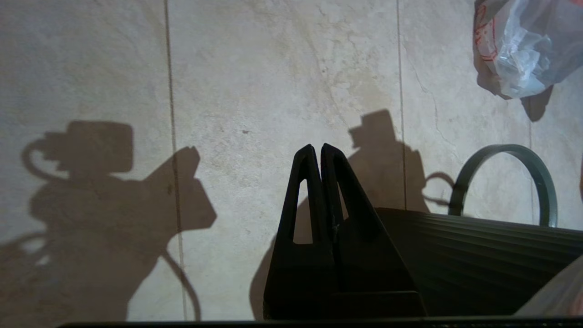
Quick one: the spot at pixel (548, 72) or the spot at pixel (143, 34), which is farther out from the camera? Tell me briefly. The spot at pixel (548, 72), by depth.
Estimate how far the spot at pixel (278, 58) lies from the spot at pixel (143, 34) in the physical scene. (in cm) Tell me briefly. Around 14.0 cm, point to point.
Quick check: how far is the spot at pixel (77, 179) from the spot at pixel (91, 285) in cm? Tell me briefly. roughly 9.9 cm
Identify the one closer to the camera: the spot at pixel (94, 139) or the spot at pixel (278, 58). Tell me briefly. The spot at pixel (94, 139), by the look of it.
Give the depth of the spot at pixel (91, 285) relative to the camera. (in cm) Tell me briefly. About 27.3 cm from the camera.
When you look at this picture and think about how far things are from the camera, which would you say is nearer, the spot at pixel (77, 179) or the spot at pixel (202, 23)? Tell me briefly. The spot at pixel (77, 179).
